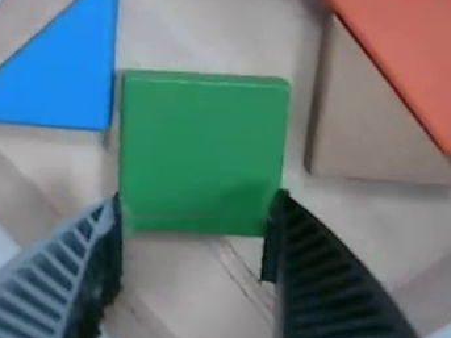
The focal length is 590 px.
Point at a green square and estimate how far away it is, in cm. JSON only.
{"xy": [203, 140], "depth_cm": 12.6}
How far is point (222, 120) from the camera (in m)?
0.125
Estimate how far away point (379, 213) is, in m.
0.138
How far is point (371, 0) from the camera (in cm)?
11.9
